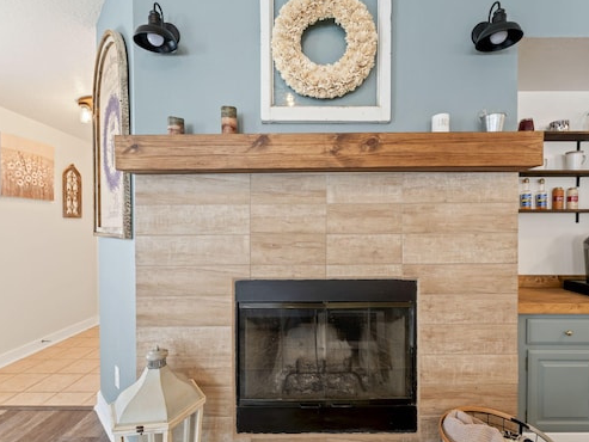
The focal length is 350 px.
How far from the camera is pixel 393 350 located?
1776mm

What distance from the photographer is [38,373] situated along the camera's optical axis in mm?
3216

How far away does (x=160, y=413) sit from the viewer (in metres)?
1.31

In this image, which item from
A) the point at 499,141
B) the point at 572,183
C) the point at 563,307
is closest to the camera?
the point at 499,141

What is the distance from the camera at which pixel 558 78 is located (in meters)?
2.22

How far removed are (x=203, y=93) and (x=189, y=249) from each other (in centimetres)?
79

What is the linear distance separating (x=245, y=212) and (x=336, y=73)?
0.82m

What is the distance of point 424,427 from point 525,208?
156cm

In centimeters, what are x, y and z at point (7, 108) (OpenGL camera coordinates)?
(-283, 111, -361)

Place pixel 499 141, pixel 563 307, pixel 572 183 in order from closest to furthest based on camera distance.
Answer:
pixel 499 141 → pixel 563 307 → pixel 572 183

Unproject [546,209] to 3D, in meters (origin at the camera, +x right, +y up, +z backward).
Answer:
(1.71, 0.07, -2.27)

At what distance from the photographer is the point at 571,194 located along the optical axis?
2.33 metres

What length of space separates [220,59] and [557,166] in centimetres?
238

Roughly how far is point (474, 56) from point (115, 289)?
7.75 ft

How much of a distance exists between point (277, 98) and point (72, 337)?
4.10 m

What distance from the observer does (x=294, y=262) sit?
177 centimetres

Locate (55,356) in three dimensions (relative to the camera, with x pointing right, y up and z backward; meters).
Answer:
(-2.42, -1.38, -3.61)

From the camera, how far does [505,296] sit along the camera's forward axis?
67.5 inches

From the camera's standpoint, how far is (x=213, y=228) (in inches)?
70.2

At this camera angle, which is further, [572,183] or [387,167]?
[572,183]

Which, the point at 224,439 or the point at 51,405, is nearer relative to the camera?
the point at 224,439

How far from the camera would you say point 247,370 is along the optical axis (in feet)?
5.90

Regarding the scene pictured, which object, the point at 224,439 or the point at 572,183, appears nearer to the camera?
the point at 224,439
